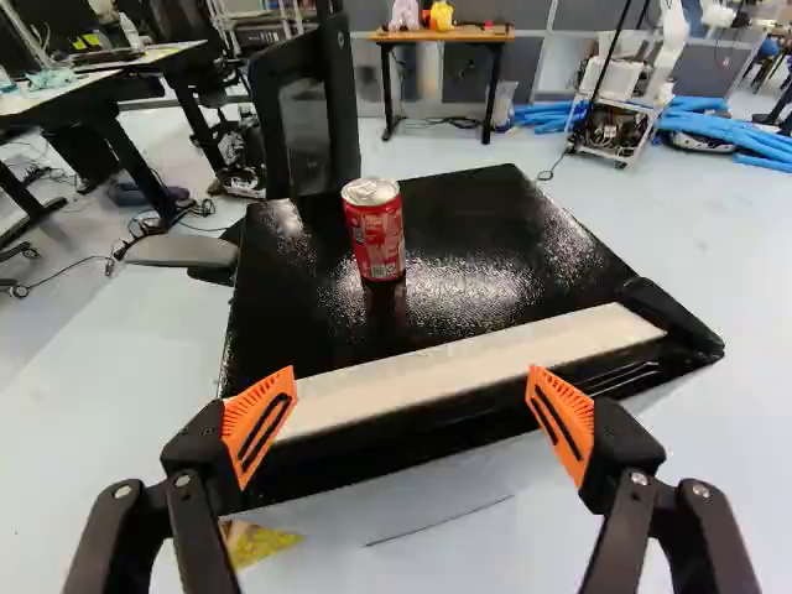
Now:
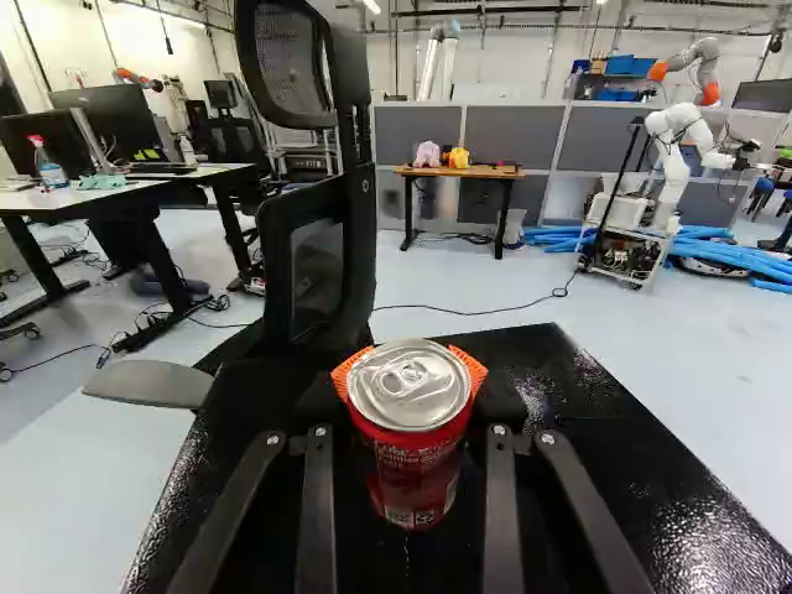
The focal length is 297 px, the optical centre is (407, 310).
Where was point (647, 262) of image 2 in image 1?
[635, 138]
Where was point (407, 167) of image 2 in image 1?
[382, 32]
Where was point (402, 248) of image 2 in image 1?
[384, 137]
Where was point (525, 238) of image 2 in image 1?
[515, 118]
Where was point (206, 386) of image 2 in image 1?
[228, 250]
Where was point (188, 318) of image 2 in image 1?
[179, 223]
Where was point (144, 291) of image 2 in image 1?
[125, 202]
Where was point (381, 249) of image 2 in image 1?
[363, 139]
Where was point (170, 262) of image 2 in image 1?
[145, 167]
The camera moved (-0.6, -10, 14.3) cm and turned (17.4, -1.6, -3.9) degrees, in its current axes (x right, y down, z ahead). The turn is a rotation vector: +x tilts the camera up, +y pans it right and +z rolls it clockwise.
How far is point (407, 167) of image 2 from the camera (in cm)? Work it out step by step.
Same point in image 1: (382, 32)
Lens distortion: small
Without the rotation = (382, 32) rotated by (-17.4, 1.6, 3.9) degrees = (407, 167)
Parallax in x = 407 - 407 = 0 px, too small to triangulate
Depth by eye ≈ 254.4 cm
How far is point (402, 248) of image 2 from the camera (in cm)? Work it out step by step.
Same point in image 1: (384, 137)
Lens distortion: small
Without the rotation = (384, 137) rotated by (-17.4, 1.6, 3.9) degrees = (402, 242)
Parallax in y = 242 - 248 = -6 px, too small to triangulate
Depth by eye ≈ 293.3 cm
